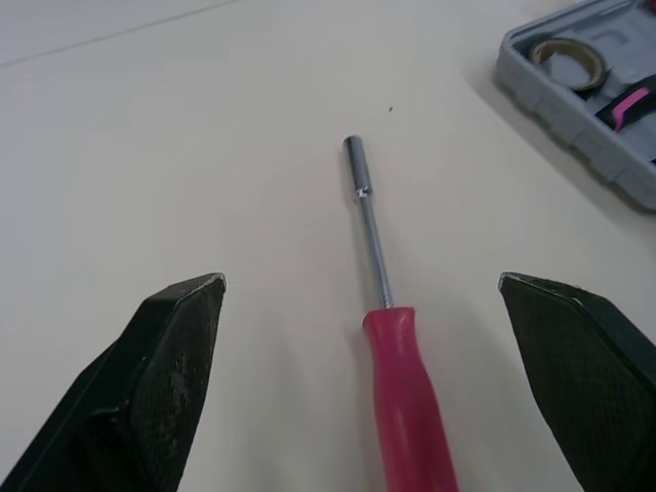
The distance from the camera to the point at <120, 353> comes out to six centimetres.
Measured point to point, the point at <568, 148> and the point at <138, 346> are twenty-two centimetres apart.
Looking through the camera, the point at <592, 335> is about seven centimetres away.
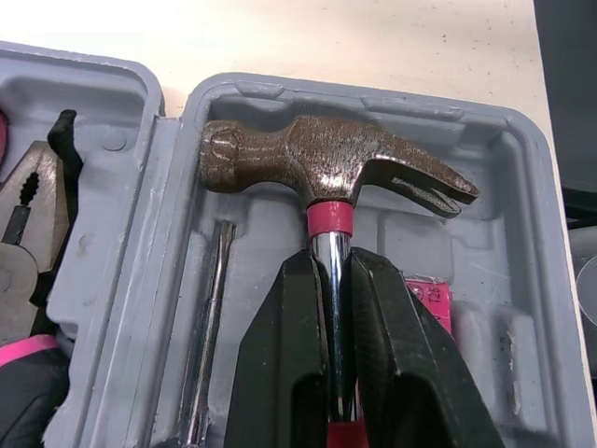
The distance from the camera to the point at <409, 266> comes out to eleven centimetres.
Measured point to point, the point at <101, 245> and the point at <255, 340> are six centimetres apart.
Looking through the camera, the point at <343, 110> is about twelve centimetres away.
